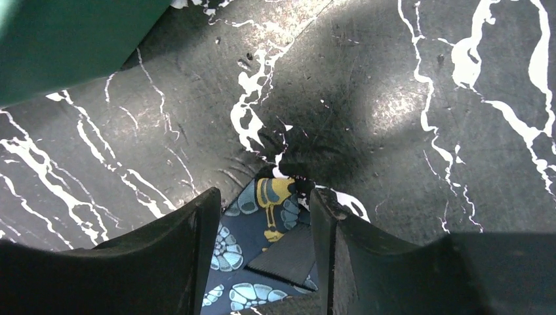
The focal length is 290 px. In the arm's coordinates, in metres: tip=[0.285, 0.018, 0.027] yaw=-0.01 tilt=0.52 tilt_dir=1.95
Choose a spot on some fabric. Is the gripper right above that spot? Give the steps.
Fabric: at (265, 212)
Going straight down, the gripper lands at: (266, 187)
Offset right in the picture ≈ -0.001 m
Offset up in the picture ≈ -0.015 m
Picture right, in the arm's axes = (cos(yaw), sin(yaw)) = (cos(-0.01), sin(-0.01)) = (1.000, -0.010)
Picture up, in the arm's axes = (-sin(yaw), cos(yaw)) = (0.010, 1.000)
Move = offset right × picture right + offset up × picture up = -0.001 × (1.000, -0.010) + (-0.015) × (0.010, 1.000) = (-0.001, -0.015) m
Goal = tip + move = (0.285, 0.018) + (-0.001, -0.015) = (0.284, 0.003) m
Length of the move = √((-0.001)² + (-0.015)²) = 0.015 m
Lined up (within 0.02 m)? 0.015 < 0.02, so yes
